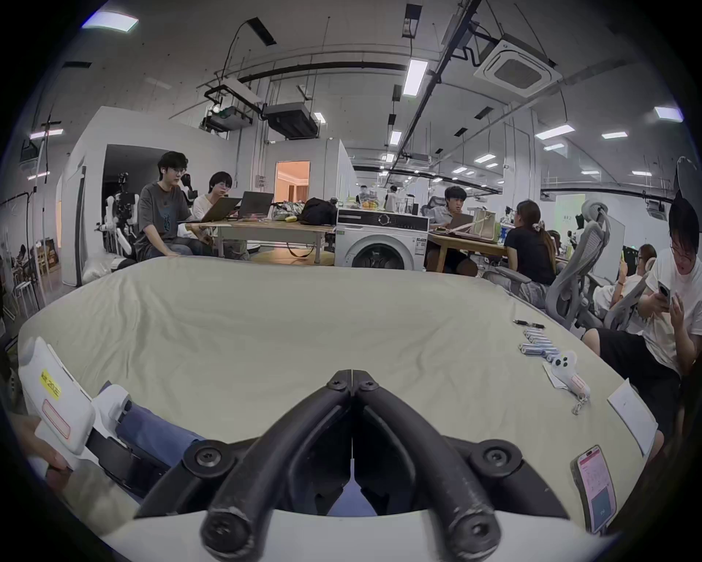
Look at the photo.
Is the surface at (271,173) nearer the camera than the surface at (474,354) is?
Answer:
Nope.
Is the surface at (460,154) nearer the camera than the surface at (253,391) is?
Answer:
Nope.
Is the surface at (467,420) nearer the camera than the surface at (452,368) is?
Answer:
Yep.
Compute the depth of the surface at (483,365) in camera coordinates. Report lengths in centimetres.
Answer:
~33.4cm.
